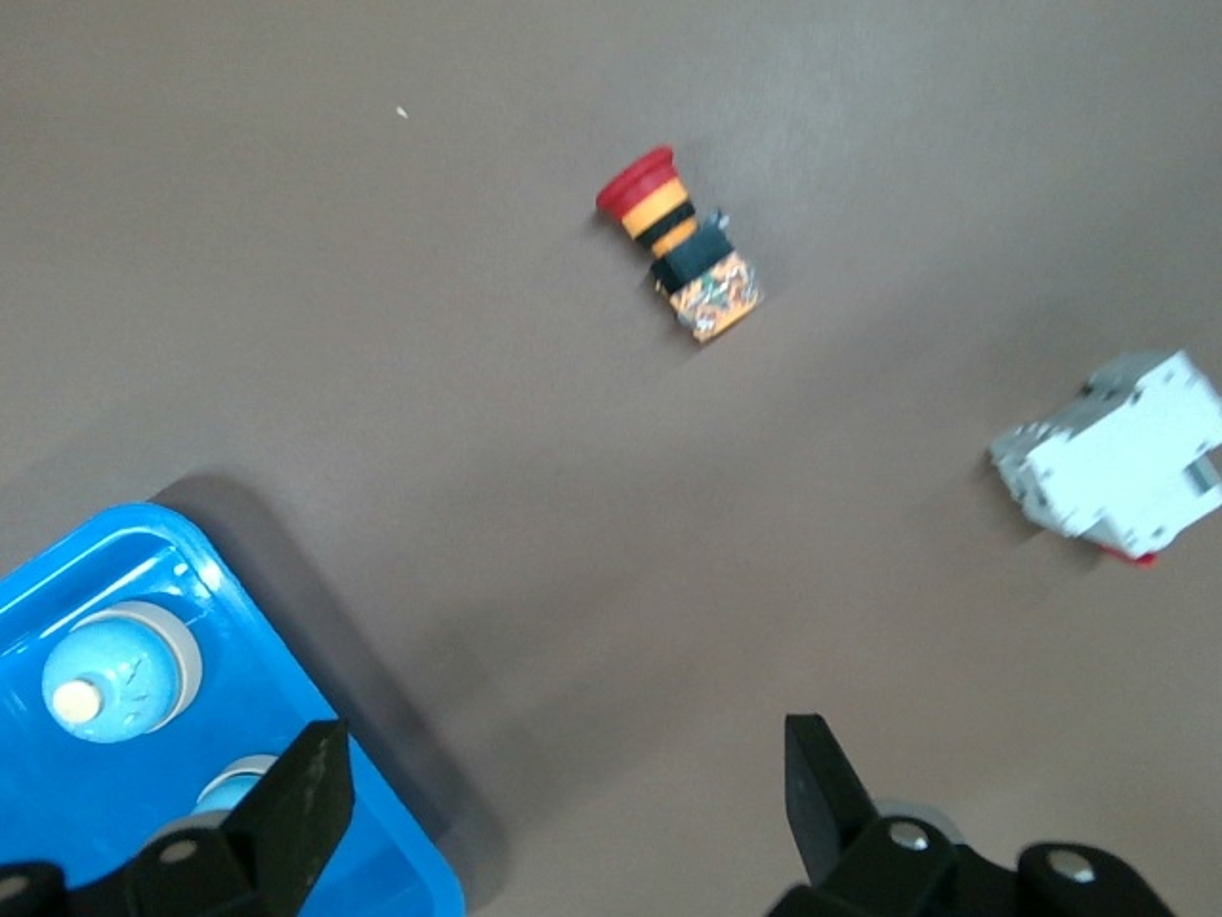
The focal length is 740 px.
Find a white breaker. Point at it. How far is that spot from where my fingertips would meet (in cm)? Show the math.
Where the fingertips would meet: at (566, 730), depth ≈ 16.4 cm
White breaker: at (1117, 461), depth ≈ 30.6 cm
Ahead = object depth − fingertip depth = 30.6 − 16.4 = 14.2 cm
Right of the fingertips ≈ 22.1 cm
Down from the fingertips ≈ -6.0 cm
Distance = √(ahead² + right² + down²) = √(14.2² + 22.1² + (-6.0)²) = 26.9 cm
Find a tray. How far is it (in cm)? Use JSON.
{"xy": [249, 648], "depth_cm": 36.5}
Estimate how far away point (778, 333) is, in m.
0.34
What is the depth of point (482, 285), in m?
0.34
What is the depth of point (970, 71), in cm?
31.9
